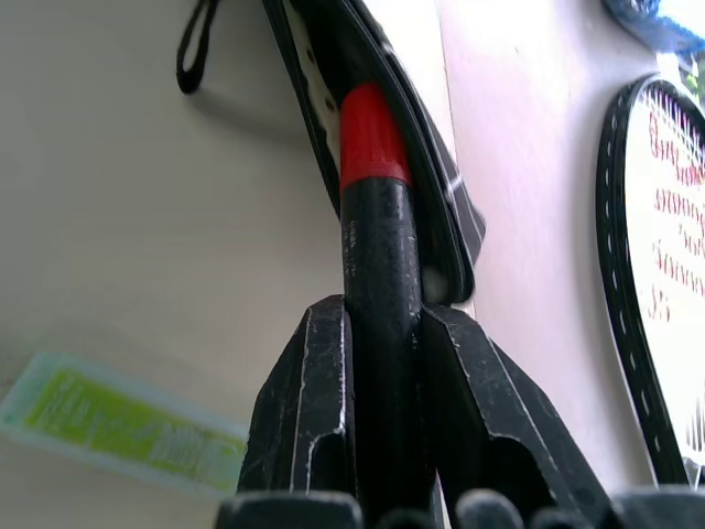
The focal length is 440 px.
Input: how about the red marker at <373, 143>, is it farther than 200 millimetres from the camera
Format: JSON
Output: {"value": false}
Input: If I'm looking through this camera, how far away is the spot at pixel <208, 100> (millimetres)? Format: JSON
Output: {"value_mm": 165}
Input: Depth check: is the spot at pixel <561, 65> in front of the spot at pixel <327, 121> from the camera's point of view? Format: JSON
Output: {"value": false}
